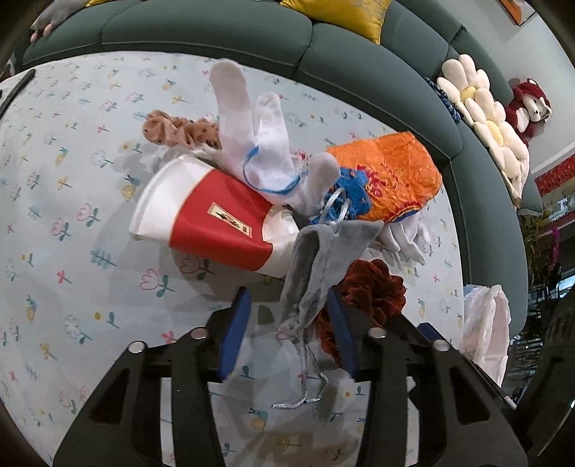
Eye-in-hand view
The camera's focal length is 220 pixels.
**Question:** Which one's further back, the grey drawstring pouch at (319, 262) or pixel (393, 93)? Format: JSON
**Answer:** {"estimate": "pixel (393, 93)"}

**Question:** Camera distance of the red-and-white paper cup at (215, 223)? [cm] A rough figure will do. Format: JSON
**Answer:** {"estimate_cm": 10}

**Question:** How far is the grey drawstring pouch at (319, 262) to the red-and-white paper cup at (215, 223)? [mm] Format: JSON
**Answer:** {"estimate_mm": 55}

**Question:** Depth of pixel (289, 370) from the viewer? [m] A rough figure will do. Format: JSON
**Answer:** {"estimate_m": 0.14}

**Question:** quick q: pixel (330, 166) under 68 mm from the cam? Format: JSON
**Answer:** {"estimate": false}

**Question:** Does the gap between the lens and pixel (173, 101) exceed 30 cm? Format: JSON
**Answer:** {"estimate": false}

